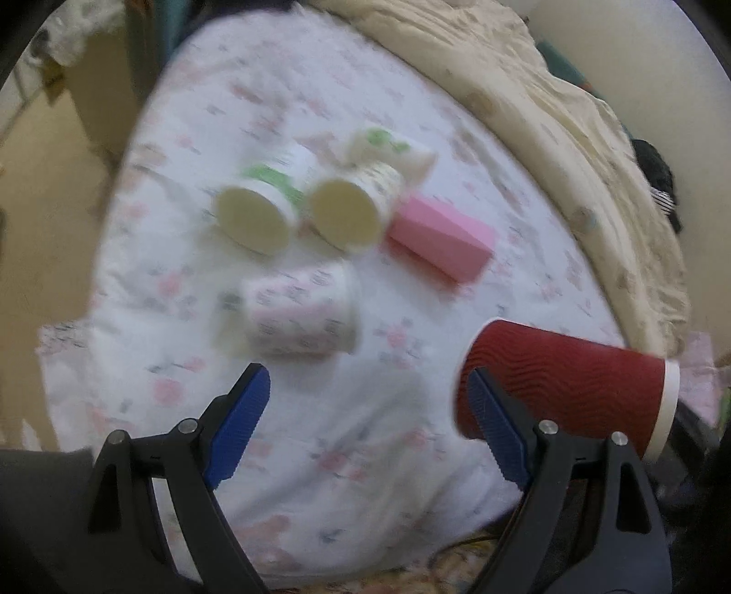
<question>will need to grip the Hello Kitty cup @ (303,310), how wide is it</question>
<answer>7.3 cm.</answer>
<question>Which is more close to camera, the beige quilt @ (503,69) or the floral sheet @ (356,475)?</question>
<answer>The floral sheet.</answer>
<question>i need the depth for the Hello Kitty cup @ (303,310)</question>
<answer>16.9 cm.</answer>
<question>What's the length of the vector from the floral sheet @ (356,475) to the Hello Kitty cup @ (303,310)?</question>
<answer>14.0 cm.</answer>
